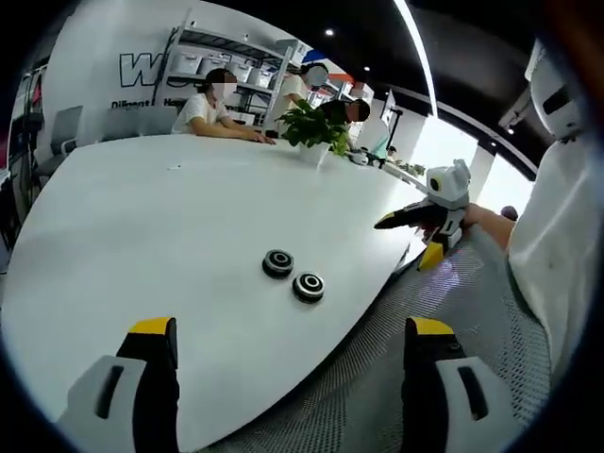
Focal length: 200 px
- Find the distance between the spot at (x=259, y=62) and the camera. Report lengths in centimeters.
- 218.6 cm
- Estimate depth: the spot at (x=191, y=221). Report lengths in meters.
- 0.313 m
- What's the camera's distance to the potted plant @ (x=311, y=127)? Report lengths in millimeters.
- 844 mm
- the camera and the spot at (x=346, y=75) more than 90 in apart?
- yes
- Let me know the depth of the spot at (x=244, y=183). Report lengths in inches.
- 20.2 in
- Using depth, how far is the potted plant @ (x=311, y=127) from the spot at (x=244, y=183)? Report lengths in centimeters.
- 52.6 cm
